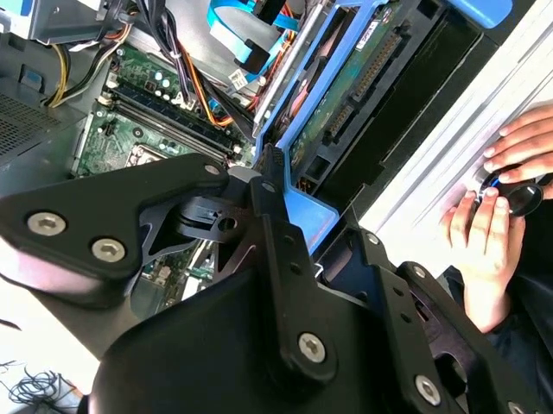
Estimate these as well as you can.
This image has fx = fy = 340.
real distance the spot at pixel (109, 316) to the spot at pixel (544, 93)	0.495 metres
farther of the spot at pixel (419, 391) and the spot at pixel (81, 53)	the spot at pixel (81, 53)
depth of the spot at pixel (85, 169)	0.408 metres
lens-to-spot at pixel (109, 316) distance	0.065 metres
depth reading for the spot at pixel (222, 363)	0.060 metres
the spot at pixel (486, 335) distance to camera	0.603 metres
